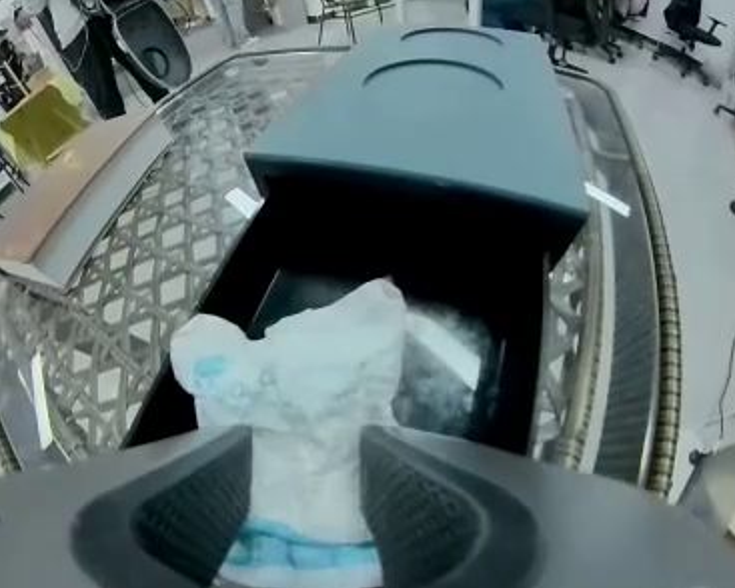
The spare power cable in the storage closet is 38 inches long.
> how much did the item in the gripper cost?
Can't tell, the photo doesn't show its price.
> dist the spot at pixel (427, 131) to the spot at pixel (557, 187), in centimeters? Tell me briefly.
approx 6.0 centimeters
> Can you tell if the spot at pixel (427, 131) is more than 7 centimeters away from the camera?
Yes.
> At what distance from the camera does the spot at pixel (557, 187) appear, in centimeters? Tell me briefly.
10.8 centimeters, roughly.
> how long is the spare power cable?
The spare power cable is 38 inches long.
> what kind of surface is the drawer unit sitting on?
It's on a glass-topped table with a woven lattice pattern under the glass.
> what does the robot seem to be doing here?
It seems to be putting a crumpled white item into an open drawer or taking it out.
